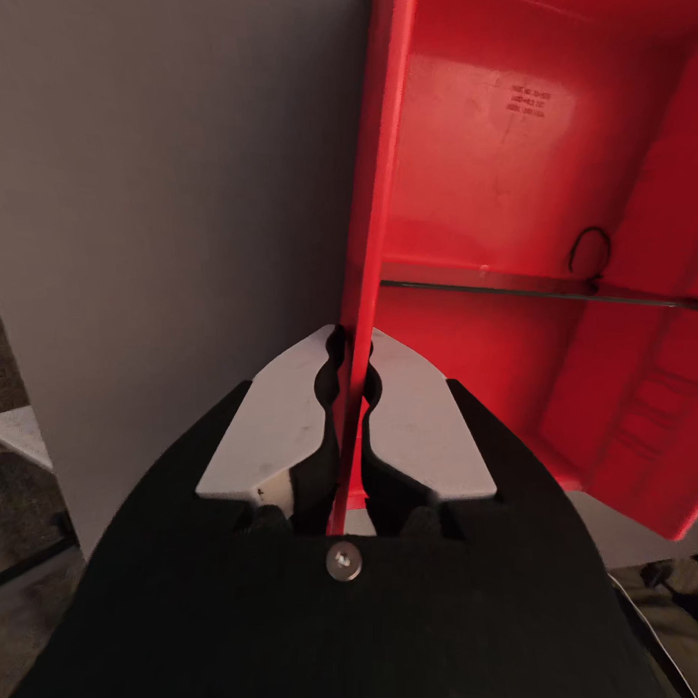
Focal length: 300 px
Pick the farther one: point (268,144) or point (43,402). Answer in a sentence.
Answer:
My answer is point (43,402).
Measure the straight-line distance from point (43,402) to the metal rod at (540,294). Report lengths in centimetres. Tell me briefly.
Answer:
About 29.5 centimetres.
If I'm looking through this camera, how far away is the metal rod at (540,294)? Report lengths in centimetres. Answer in a sentence.
Answer:
It's 16.5 centimetres away.
Depth estimate for point (370,248), please. Report lengths in centimetres. Tell me briefly.
Answer:
Maybe 9.4 centimetres.
How far off is point (655,191) from whoever took this picture? Report lengths in centimetres. Answer in a sentence.
Answer:
It's about 18.4 centimetres away.
Estimate the distance from the camera to point (131,190). Report lengths in centimetres. Tell me briefly.
Answer:
15.3 centimetres from the camera.
Depth of point (642,244) from the viewer? Report lengths in centimetres. Tell me briefly.
Answer:
Estimated at 19.0 centimetres.
